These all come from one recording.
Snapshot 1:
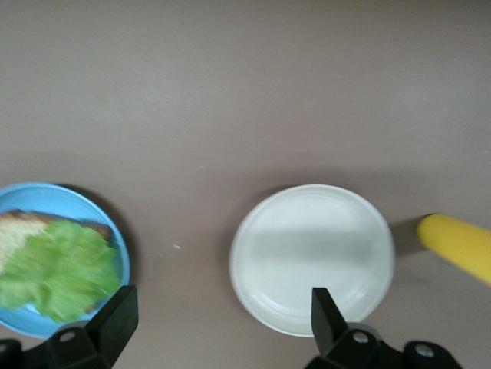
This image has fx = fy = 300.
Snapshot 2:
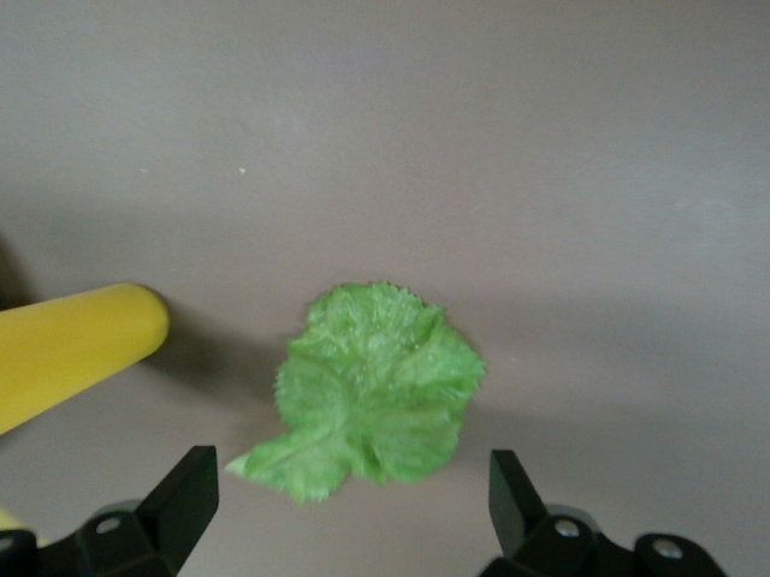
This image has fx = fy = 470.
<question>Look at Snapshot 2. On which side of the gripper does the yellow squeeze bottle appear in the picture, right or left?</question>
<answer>Left.</answer>
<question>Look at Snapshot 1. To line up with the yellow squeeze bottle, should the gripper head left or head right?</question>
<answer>Right.</answer>
